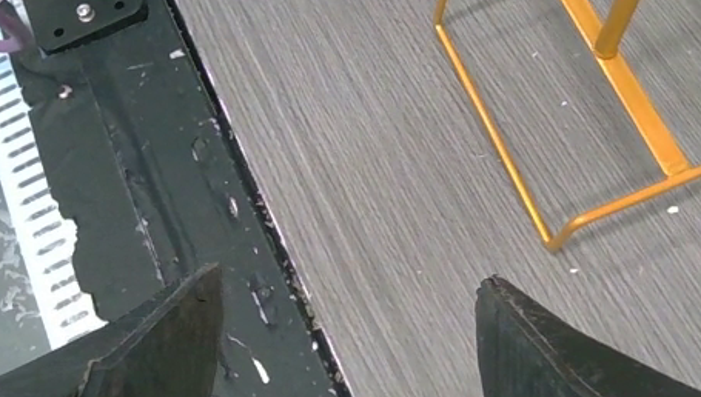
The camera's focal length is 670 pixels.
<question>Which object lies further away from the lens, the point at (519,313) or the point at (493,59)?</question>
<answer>point at (493,59)</answer>
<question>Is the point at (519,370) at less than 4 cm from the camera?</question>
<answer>no</answer>
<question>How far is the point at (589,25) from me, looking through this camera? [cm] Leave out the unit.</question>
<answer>32.9</answer>
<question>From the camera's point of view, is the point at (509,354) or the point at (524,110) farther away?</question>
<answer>point at (524,110)</answer>
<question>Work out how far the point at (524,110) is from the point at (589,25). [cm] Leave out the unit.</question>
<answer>5.9</answer>
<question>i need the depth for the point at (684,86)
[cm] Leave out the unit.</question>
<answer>36.5</answer>
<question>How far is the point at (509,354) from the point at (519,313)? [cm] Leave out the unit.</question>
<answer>0.8</answer>
